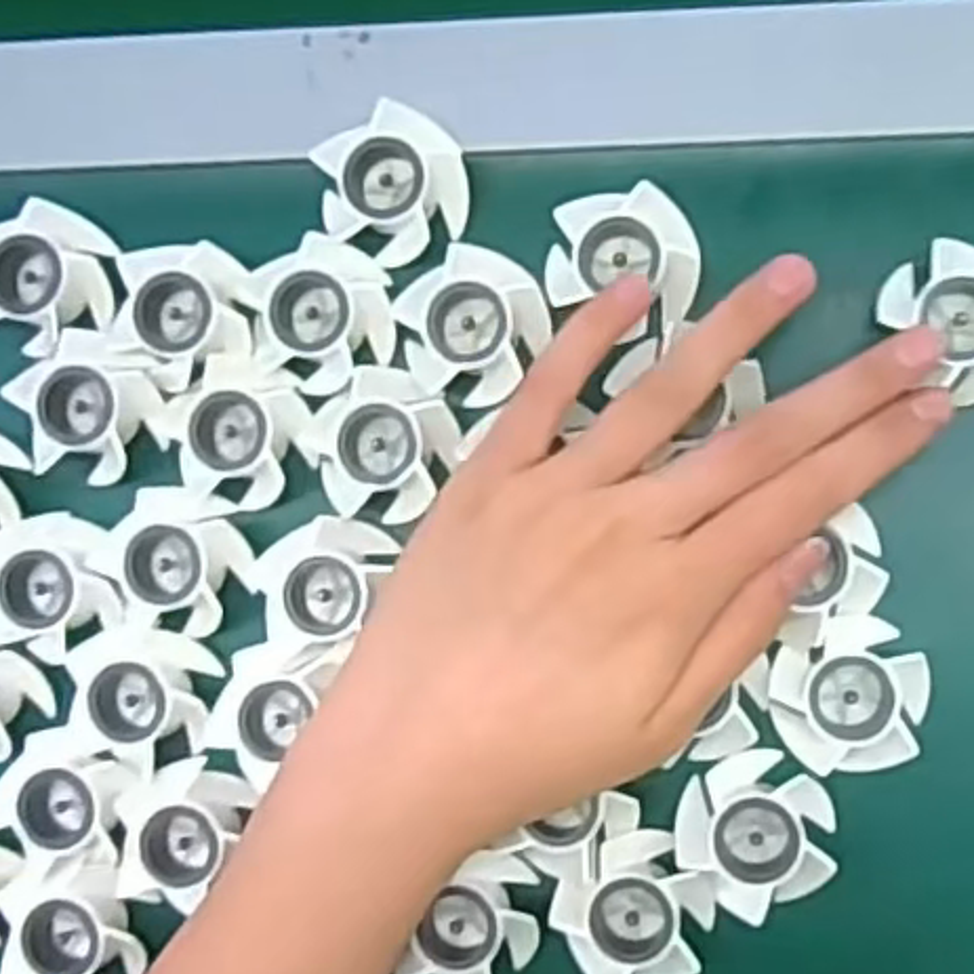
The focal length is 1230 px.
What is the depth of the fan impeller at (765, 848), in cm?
33.2
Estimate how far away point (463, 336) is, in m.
0.332
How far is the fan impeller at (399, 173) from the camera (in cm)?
34.5
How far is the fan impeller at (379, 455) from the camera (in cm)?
34.1
